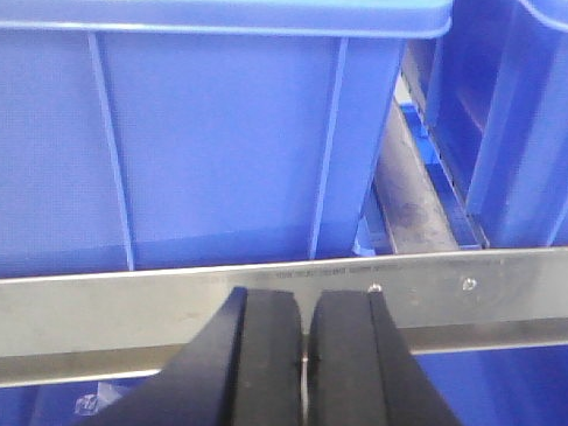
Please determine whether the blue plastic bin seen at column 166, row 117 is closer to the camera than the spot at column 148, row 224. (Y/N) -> Y
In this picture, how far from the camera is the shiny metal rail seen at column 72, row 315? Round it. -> 32cm
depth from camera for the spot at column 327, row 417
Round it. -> 8cm
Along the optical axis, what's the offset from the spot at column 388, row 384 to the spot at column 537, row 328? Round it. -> 29cm
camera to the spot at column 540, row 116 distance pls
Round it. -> 29cm
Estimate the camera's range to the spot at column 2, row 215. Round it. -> 28cm
